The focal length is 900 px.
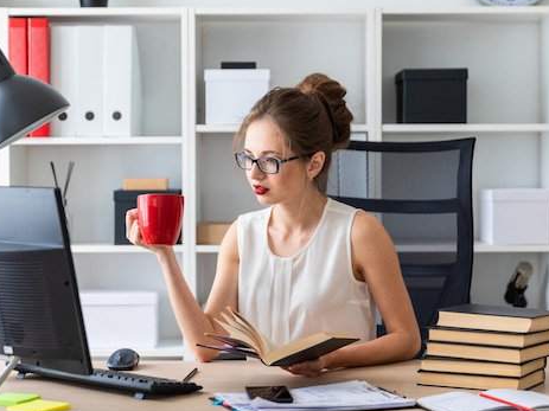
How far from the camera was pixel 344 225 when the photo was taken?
2.09 m

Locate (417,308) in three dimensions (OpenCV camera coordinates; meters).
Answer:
(0.38, 0.27, 2.37)

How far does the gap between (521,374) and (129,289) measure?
6.83 feet

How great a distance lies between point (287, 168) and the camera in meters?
1.97

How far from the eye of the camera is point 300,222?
7.00 feet

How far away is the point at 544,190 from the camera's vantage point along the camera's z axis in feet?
10.2

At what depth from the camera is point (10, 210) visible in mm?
1346

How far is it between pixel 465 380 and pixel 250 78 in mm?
1764

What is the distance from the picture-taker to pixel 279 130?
2.01 m

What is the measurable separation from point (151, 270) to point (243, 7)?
104 cm

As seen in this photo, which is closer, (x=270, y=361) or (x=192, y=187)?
(x=270, y=361)

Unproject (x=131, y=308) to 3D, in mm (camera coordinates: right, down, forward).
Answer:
(-500, 359, 3137)

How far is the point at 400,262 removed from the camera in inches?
94.6

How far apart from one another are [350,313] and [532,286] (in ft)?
4.99

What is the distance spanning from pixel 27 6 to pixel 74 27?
373 millimetres

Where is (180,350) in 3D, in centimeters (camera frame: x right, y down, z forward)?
(-32, 50, 311)

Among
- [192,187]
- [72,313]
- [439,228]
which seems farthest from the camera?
[192,187]

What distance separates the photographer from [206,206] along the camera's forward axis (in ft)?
11.2

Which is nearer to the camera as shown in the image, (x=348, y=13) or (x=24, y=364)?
(x=24, y=364)

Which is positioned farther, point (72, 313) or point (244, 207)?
point (244, 207)

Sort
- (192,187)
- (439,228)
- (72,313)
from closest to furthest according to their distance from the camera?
(72,313) → (439,228) → (192,187)

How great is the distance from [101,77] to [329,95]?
122cm

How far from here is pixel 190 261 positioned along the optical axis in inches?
122
